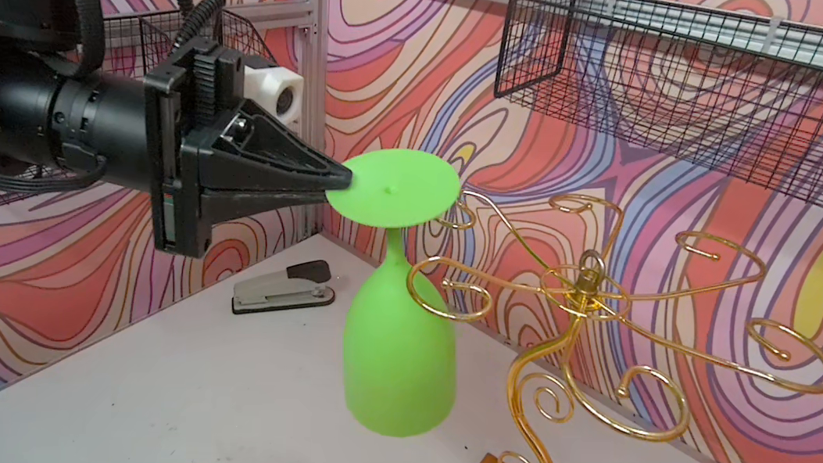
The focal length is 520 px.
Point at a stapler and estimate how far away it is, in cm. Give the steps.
Location: (298, 287)
Endpoints: (234, 291), (328, 282)
Size in the image = √((328 - 234)² + (291 - 282)²) = 94 px
True size ≈ 14.1 cm
Depth = focal length × true size / size in the image = 520 × 14.1 / 94 = 78.0 cm
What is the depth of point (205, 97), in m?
0.287
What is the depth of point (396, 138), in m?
0.865
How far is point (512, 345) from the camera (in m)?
0.808
